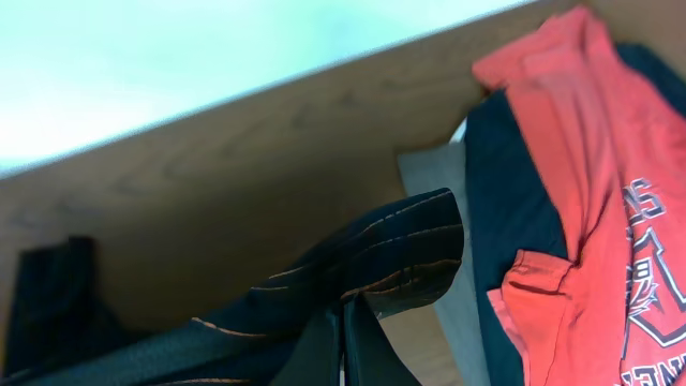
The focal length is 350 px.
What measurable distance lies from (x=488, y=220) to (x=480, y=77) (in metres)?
0.25

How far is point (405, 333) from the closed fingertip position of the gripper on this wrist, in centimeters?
40.4

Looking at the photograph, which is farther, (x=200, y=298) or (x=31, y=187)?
(x=31, y=187)

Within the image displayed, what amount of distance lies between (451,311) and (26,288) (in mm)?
662

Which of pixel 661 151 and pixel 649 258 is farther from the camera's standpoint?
pixel 661 151

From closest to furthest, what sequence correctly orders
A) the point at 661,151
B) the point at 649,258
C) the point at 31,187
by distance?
the point at 649,258 → the point at 661,151 → the point at 31,187

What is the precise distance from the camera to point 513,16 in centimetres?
60.2

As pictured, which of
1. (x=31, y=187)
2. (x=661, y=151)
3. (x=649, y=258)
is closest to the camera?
(x=649, y=258)

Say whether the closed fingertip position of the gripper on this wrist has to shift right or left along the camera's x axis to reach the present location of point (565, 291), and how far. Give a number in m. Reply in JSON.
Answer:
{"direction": "right", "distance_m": 0.260}

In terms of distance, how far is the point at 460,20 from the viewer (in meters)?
0.61

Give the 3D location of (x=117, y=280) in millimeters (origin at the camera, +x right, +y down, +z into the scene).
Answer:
(-350, 140, 542)

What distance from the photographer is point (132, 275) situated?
1.778 feet

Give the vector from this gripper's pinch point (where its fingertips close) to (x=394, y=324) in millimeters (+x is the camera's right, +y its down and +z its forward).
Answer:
(74, 143, 369)

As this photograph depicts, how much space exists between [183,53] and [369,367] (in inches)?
22.37

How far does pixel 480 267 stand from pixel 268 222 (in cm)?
31.0

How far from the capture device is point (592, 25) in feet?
1.80

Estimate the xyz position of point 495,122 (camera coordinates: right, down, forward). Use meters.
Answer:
(0.223, -0.098, 0.495)

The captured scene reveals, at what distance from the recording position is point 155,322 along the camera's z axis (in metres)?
0.51

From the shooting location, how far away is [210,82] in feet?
1.91

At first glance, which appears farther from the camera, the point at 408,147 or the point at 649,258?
the point at 408,147

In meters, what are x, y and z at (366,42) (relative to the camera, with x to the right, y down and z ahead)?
(0.046, -0.258, 0.600)

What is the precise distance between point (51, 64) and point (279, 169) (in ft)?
1.12

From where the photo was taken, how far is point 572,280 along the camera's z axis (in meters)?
0.40

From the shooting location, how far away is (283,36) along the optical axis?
0.54 metres

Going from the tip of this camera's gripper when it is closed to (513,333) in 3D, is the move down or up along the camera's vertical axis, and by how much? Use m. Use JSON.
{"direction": "down", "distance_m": 0.125}

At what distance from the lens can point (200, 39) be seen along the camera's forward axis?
0.50 metres

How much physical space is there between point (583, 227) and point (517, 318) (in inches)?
5.51
